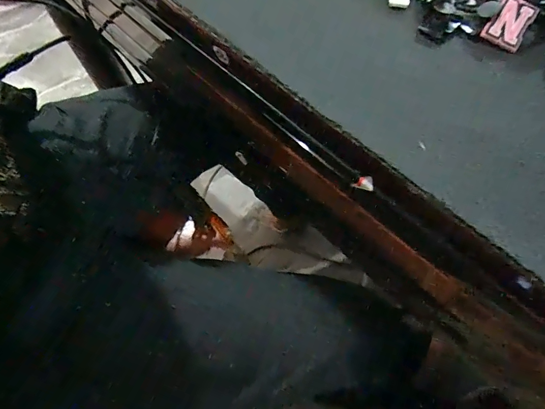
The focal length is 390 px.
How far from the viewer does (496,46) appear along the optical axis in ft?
0.61

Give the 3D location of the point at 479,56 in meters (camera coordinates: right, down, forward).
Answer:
(0.110, -0.079, 0.190)

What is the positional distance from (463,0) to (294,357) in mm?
411

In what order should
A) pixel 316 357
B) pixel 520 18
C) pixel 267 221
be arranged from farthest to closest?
pixel 267 221
pixel 316 357
pixel 520 18

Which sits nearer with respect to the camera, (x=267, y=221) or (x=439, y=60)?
(x=439, y=60)

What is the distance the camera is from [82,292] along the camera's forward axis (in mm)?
460

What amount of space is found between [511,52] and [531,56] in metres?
0.01

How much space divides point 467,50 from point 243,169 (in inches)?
15.94

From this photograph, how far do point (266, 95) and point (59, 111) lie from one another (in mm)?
382

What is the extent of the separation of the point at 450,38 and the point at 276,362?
400 millimetres

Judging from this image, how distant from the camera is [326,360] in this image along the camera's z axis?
458mm

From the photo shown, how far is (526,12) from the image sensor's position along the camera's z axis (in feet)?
0.59

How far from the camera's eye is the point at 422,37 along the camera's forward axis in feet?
0.64

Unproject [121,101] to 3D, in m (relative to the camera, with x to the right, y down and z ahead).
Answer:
(-0.188, -0.131, 0.505)

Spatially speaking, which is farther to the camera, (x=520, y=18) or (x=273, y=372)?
(x=273, y=372)

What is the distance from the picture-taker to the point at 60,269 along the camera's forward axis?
45.7cm

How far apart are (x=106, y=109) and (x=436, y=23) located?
42.6cm

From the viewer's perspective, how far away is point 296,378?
46.0cm

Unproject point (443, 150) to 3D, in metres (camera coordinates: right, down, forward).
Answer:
(0.123, -0.039, 0.262)

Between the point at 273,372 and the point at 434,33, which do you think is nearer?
the point at 434,33

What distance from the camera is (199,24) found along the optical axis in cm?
21.7

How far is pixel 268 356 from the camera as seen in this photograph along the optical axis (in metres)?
0.47

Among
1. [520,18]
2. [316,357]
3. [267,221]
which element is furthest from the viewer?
[267,221]
